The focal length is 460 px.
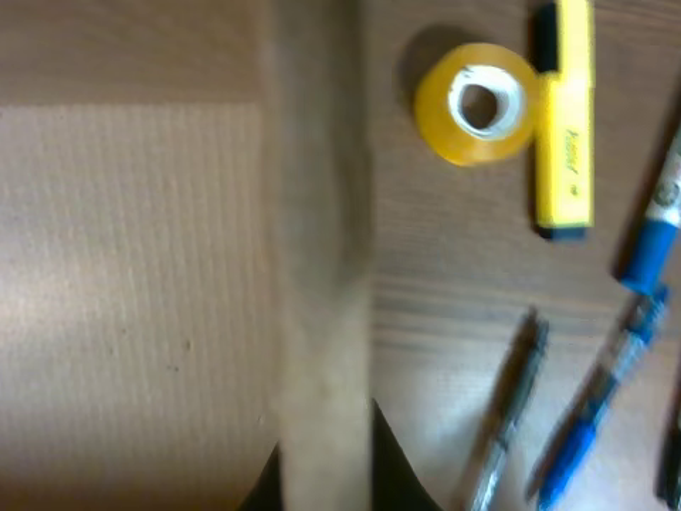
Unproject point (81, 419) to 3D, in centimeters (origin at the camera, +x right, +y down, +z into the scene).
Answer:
(-11.9, 7.6, 21.3)

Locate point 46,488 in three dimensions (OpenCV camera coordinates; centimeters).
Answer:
(-13.6, 10.8, 21.4)

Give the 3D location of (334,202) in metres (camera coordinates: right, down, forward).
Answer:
(-0.003, -0.026, 0.223)

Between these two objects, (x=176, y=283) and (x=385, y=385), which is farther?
(x=385, y=385)

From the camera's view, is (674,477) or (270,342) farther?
(674,477)

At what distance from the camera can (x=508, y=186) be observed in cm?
23.8

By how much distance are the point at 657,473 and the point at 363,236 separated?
232 millimetres

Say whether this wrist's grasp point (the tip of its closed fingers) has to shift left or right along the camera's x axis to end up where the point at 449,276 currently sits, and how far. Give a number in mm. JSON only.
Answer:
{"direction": "right", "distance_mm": 55}

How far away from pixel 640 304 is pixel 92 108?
299mm

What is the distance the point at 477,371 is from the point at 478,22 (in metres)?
0.179

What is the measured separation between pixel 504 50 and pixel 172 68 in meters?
0.152

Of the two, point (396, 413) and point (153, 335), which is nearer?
point (153, 335)

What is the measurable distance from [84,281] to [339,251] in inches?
4.62

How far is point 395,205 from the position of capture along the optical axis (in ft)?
0.751

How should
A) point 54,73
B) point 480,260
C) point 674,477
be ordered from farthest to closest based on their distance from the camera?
point 674,477, point 480,260, point 54,73

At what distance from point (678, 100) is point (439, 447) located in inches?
9.16

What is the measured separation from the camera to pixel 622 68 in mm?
242

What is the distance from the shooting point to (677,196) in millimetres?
239

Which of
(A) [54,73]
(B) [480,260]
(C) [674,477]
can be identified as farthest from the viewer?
(C) [674,477]

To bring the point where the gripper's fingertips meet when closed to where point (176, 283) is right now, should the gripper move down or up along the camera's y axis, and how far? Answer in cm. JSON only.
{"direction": "up", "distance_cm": 2.1}

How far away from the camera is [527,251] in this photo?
24.3 centimetres

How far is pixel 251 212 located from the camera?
0.217 m

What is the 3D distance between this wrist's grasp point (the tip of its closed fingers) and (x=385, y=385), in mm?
147

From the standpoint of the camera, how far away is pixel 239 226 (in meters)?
0.217

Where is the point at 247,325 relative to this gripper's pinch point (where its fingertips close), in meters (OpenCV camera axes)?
(-0.045, 0.000, 0.126)

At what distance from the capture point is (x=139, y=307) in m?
0.213

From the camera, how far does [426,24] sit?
0.223m
